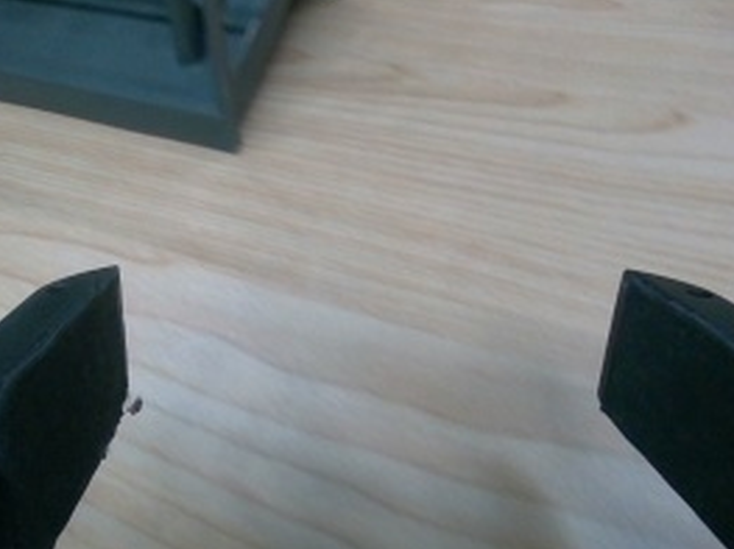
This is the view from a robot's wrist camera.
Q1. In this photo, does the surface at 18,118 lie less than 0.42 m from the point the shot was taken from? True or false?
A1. true

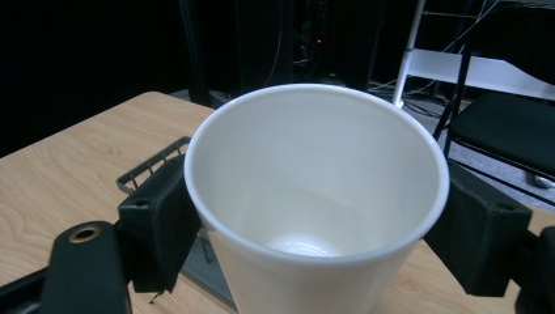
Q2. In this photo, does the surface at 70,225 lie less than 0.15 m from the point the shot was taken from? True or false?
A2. false

